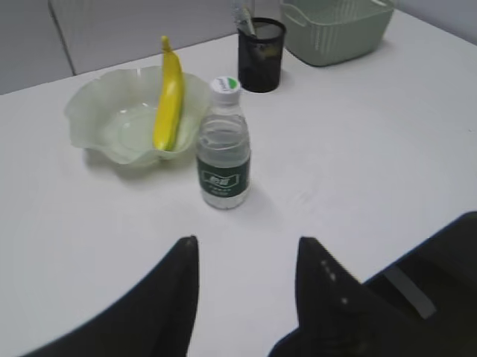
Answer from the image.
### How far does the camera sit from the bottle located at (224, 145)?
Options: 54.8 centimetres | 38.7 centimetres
38.7 centimetres

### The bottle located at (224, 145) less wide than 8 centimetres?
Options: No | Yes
Yes

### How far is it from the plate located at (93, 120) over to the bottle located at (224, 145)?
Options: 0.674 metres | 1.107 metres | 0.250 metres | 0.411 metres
0.250 metres

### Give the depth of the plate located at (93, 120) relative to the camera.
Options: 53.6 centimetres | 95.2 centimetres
53.6 centimetres

